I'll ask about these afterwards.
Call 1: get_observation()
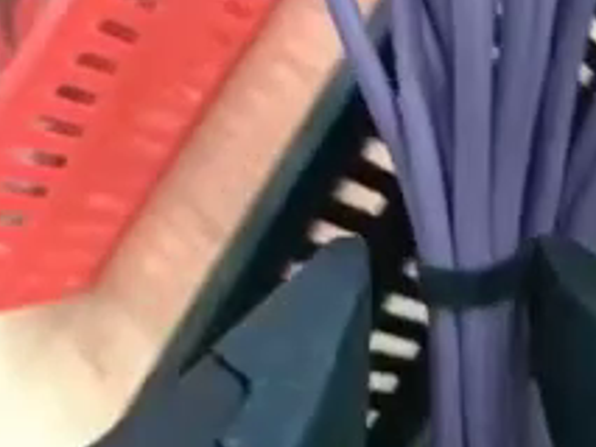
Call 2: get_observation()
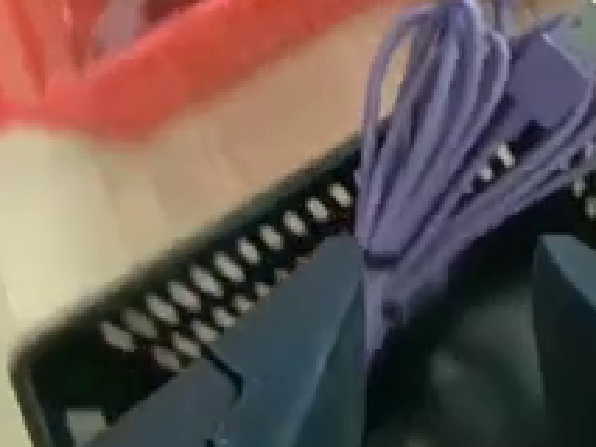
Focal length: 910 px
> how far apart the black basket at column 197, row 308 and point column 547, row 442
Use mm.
98 millimetres
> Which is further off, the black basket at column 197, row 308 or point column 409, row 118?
the black basket at column 197, row 308
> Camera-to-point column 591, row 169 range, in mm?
198 millimetres
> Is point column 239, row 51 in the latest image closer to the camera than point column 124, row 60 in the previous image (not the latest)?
no
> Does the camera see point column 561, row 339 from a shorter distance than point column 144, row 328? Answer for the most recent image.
yes
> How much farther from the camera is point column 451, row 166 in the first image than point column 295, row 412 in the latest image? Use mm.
32 millimetres
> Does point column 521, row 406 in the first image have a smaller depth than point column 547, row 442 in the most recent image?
yes
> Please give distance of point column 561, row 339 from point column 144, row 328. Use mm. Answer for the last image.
167 millimetres
